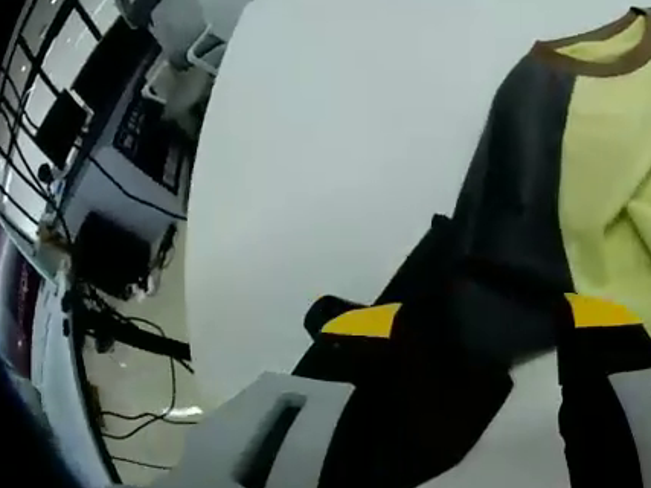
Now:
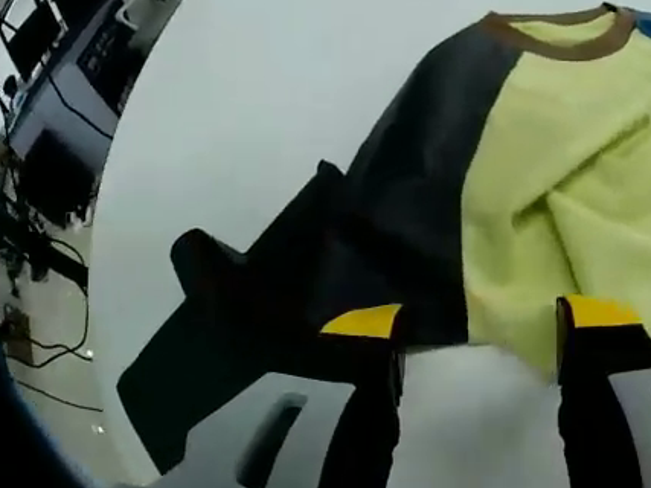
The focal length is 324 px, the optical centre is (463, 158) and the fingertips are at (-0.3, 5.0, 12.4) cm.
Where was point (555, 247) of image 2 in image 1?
[640, 247]
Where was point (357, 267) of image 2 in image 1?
[491, 304]
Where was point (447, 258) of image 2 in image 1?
[565, 278]
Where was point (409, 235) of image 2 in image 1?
[530, 267]
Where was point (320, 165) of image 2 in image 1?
[434, 219]
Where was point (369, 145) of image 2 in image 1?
[473, 194]
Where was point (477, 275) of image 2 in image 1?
[584, 282]
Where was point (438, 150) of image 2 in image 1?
[529, 186]
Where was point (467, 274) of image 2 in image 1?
[576, 283]
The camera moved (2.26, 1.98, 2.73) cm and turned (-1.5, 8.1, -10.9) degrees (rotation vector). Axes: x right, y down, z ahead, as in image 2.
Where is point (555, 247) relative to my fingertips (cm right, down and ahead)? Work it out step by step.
Match in image 1: (640, 247)
Lens distortion: too large to triangulate
Depth ≈ 14.2 cm
Right of the camera ≈ 4.3 cm
Down from the camera ≈ 4.1 cm
Offset = (right, down, depth) - fingertips = (4.3, 4.1, 14.2) - (-0.3, 5.0, 12.4) = (4.6, -0.9, 1.8) cm
Between the fingers? no
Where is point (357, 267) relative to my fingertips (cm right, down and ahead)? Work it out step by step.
Match in image 1: (491, 304)
Lens distortion: too large to triangulate
Depth ≈ 13.1 cm
Right of the camera ≈ -4.6 cm
Down from the camera ≈ 4.8 cm
Offset = (right, down, depth) - fingertips = (-4.6, 4.8, 13.1) - (-0.3, 5.0, 12.4) = (-4.3, -0.2, 0.7) cm
Between the fingers? maybe
